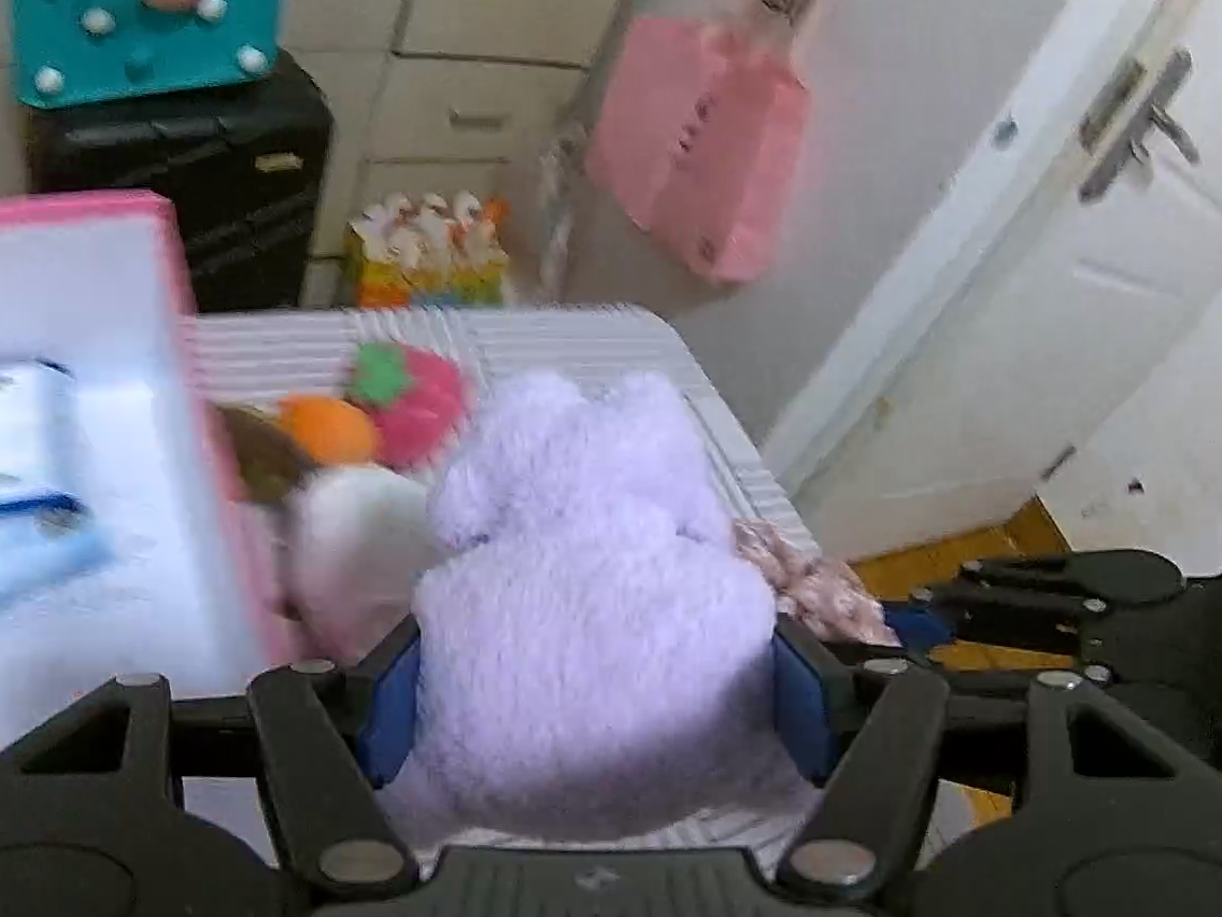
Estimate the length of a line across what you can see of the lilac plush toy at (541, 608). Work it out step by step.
Actual size: about 6.0 cm
Edge pixels: (415, 614), (772, 598)
Size in pixels = sqrt((772 - 415)^2 + (614 - 598)^2) = 357 px
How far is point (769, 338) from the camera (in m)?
0.949
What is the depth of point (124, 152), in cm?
67.5
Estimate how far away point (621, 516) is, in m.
0.139
